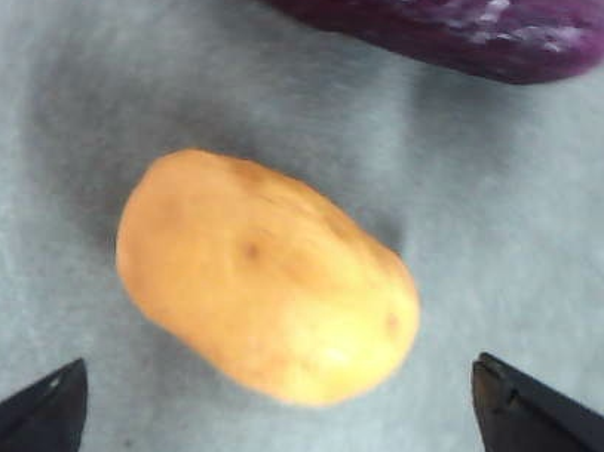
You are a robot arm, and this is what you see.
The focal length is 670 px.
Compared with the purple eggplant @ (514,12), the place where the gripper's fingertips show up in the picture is lower.
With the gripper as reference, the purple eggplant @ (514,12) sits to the right.
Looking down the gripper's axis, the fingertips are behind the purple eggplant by 4 inches.
